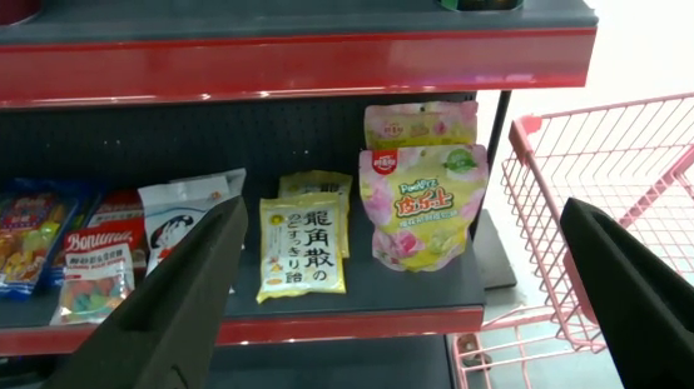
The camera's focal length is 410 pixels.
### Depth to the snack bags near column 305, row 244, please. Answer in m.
about 0.645 m

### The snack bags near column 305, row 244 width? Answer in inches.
about 4.8 in

